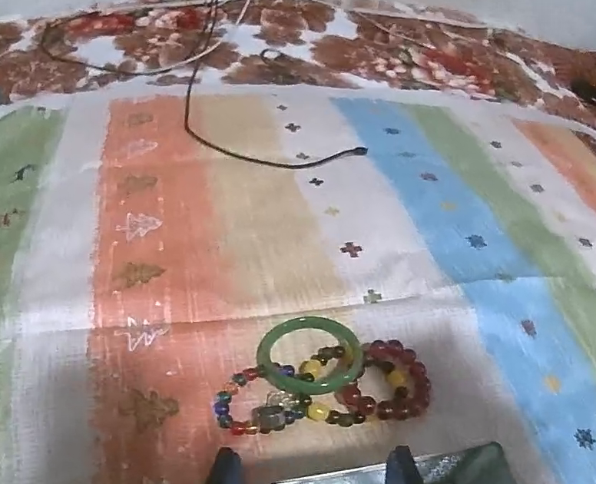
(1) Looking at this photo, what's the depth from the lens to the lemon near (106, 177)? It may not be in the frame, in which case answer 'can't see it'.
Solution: can't see it
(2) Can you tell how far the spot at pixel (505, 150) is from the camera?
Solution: 68.8 centimetres
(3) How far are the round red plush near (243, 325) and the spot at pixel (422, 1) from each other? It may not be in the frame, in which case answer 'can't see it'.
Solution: can't see it
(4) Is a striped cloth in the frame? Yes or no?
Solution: yes
